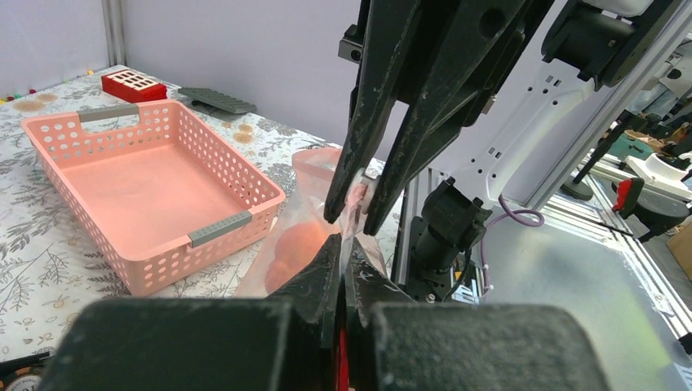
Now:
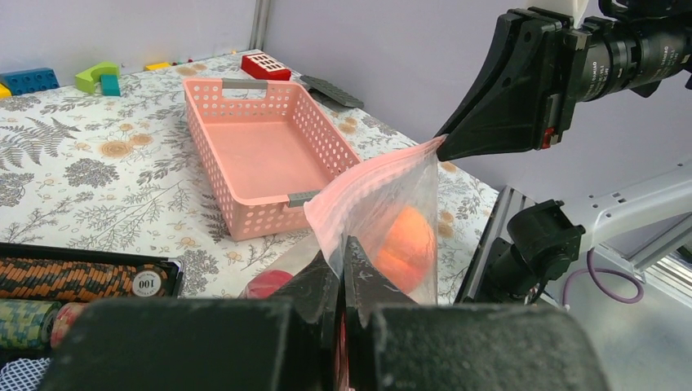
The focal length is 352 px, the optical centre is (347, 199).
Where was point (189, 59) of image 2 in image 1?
[31, 90]
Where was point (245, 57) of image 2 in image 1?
[105, 77]
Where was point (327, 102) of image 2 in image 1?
[215, 112]
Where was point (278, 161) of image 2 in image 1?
[172, 192]
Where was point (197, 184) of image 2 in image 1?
[75, 243]
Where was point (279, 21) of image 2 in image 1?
[138, 30]
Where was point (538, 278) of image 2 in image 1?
[461, 250]
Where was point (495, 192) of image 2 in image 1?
hidden
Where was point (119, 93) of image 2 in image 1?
out of view
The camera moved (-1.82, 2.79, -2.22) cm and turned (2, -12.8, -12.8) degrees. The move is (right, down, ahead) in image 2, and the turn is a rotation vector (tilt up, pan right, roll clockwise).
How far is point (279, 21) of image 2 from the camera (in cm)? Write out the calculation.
Match in image 1: (138, 30)
Lens distortion: small
Without the rotation = (138, 30) rotated by (-2, 12.8, 12.8) degrees = (271, 29)
Parallax in x = 271 - 279 = -8 px, too small to triangulate
Estimated depth ≈ 89.4 cm
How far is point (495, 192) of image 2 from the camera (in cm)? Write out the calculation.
Match in image 1: hidden, so can't triangulate
Estimated depth ≈ 76.6 cm
